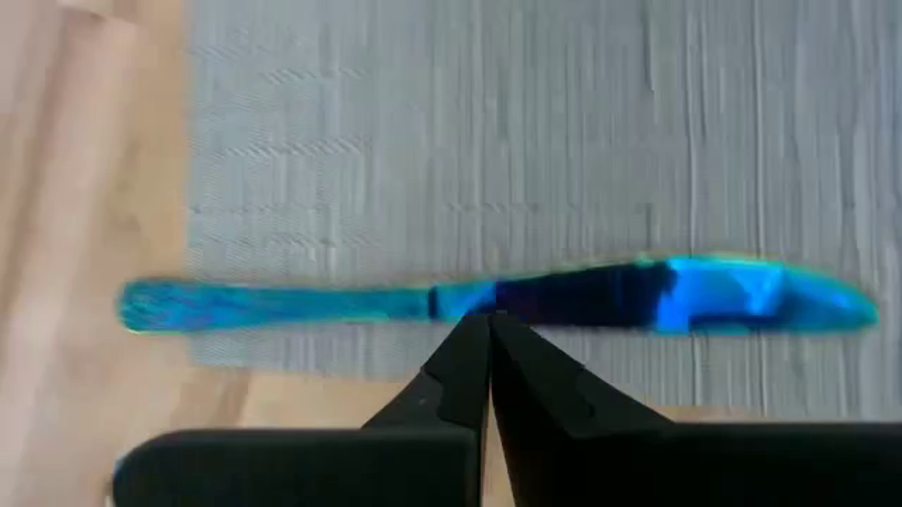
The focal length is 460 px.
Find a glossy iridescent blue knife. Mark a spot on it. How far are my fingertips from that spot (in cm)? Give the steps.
Where the fingertips would meet: at (493, 333), depth ≈ 10.9 cm
Glossy iridescent blue knife: at (492, 299), depth ≈ 13.1 cm
Ahead = object depth - fingertip depth = 13.1 - 10.9 = 2.2 cm
Right of the fingertips ≈ 0.2 cm
Down from the fingertips ≈ -0.6 cm
Distance = sqrt(ahead^2 + right^2 + down^2) = sqrt(2.2^2 + 0.2^2 + (-0.6)^2) = 2.3 cm
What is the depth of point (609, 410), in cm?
6.2
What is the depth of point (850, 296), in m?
0.11
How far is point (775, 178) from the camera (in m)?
0.12
